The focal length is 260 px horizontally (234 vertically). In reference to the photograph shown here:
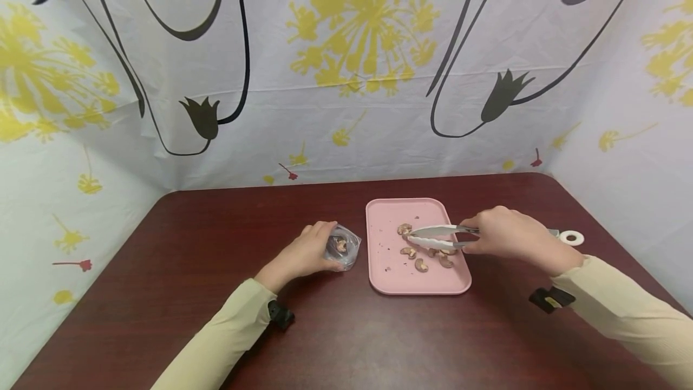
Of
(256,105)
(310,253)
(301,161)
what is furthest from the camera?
(301,161)

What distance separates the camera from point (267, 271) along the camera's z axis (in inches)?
15.22

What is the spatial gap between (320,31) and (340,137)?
0.223 m

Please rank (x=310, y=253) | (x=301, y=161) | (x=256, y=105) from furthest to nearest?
(x=301, y=161)
(x=256, y=105)
(x=310, y=253)

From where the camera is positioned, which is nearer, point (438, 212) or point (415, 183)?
point (438, 212)

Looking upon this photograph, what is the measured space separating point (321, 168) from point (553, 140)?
1.757 ft

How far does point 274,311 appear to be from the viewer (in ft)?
1.201

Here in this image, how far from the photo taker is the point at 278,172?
0.642 metres

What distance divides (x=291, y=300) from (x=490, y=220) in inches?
13.53

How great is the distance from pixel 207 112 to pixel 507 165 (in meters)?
0.695

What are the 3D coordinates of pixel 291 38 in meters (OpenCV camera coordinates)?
(-0.081, -0.282, 0.421)

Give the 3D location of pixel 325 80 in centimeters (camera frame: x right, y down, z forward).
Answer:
(-2.7, -23.2, 47.2)

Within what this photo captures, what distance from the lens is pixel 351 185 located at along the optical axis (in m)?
0.681

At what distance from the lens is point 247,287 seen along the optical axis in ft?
1.171

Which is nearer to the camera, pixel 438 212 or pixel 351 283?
pixel 351 283

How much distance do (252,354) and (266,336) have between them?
0.030m

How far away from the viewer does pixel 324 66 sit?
1.490 ft

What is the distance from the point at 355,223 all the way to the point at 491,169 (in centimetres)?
37.7

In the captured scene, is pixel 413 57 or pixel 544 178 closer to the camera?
pixel 413 57

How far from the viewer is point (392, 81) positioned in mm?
482

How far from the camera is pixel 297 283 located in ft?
1.548

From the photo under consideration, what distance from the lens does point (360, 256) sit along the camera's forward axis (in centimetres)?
49.6

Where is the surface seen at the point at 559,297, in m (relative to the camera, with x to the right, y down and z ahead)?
(0.250, 0.131, 0.296)
